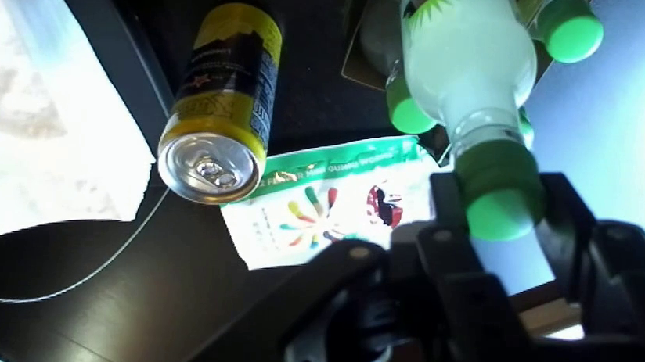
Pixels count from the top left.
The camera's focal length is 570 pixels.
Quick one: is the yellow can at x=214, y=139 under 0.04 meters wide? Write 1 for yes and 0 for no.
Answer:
0
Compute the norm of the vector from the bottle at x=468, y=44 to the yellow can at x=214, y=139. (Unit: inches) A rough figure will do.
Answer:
roughly 6 inches
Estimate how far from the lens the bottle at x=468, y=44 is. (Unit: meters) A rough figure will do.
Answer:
roughly 0.20 meters
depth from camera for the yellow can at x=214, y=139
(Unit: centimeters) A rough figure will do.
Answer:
roughly 30 centimeters
